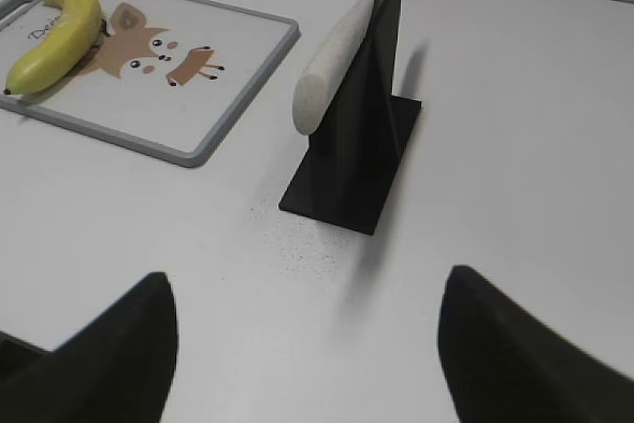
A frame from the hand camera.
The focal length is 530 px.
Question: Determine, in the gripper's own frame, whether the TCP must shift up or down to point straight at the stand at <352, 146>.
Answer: down

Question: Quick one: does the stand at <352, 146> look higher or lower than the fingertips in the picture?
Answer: higher

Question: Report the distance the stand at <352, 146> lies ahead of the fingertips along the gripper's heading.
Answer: about 26.4 cm

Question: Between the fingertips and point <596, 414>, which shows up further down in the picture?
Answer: point <596, 414>

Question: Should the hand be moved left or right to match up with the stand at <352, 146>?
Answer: right

